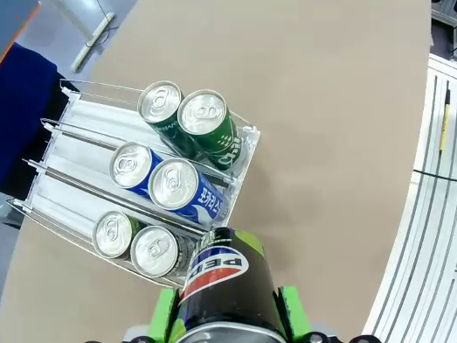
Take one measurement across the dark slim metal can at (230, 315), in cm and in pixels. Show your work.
Real size: about 4.2 cm
Edges: (176, 315), (278, 315)
Size in the image = 278 - 176 = 102 px
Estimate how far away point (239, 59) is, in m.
0.48
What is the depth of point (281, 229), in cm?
41.0
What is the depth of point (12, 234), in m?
1.60
